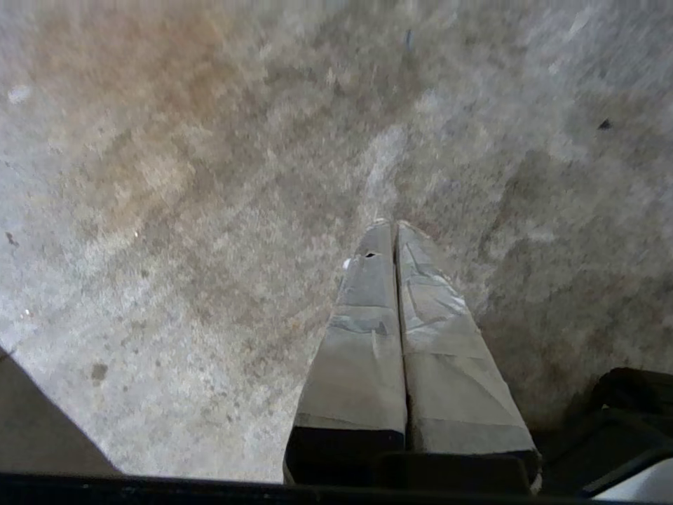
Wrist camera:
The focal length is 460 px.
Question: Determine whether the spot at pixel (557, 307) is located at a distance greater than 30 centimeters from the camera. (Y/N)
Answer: Y.

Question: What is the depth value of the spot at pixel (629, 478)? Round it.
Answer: Roughly 30 centimeters.

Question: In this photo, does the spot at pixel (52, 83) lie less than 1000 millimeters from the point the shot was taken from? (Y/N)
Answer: Y.

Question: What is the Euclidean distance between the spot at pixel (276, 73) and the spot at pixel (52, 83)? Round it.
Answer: ~26 centimeters

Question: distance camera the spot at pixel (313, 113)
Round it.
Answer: That's 53 centimeters.

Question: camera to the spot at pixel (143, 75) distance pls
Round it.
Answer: About 53 centimeters from the camera.

